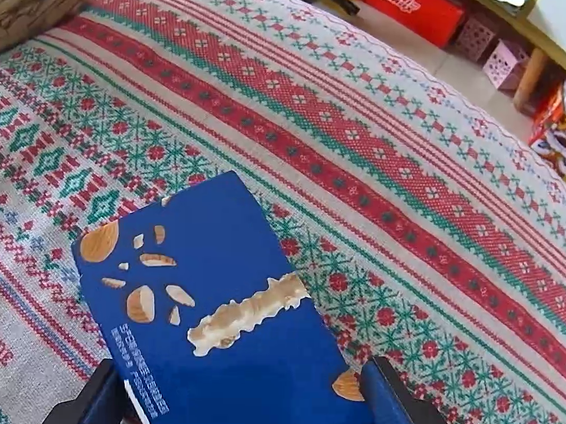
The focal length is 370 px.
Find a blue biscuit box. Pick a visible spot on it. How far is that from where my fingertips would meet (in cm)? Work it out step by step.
Where the fingertips would meet: pixel (248, 354), depth: about 12.9 cm
Blue biscuit box: pixel (228, 361), depth: about 8.1 cm
Forward = object depth - fingertip depth = 8.1 - 12.9 = -4.8 cm
Right of the fingertips: about -0.5 cm
Down from the fingertips: about -1.2 cm
Straight-line distance = sqrt(forward^2 + right^2 + down^2) = sqrt((-4.8)^2 + (-0.5)^2 + (-1.2)^2) = 5.0 cm
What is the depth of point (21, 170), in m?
0.12
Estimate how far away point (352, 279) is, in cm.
11.4
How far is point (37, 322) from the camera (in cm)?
9.7
